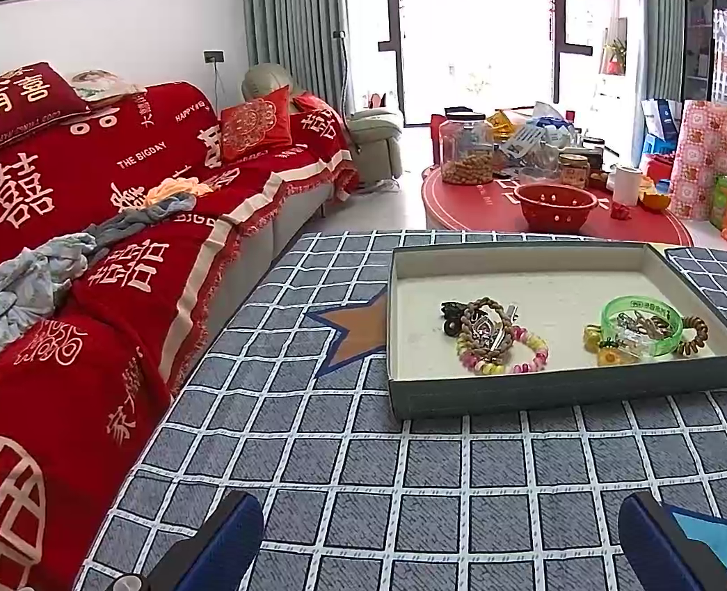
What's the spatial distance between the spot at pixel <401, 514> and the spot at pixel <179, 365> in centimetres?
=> 89.2 cm.
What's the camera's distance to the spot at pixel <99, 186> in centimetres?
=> 135.4 cm.
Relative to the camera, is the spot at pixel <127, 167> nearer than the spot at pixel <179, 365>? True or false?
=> False.
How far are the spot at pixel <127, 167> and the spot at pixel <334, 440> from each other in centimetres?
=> 168.7 cm.
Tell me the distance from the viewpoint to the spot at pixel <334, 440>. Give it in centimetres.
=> 27.3 cm.
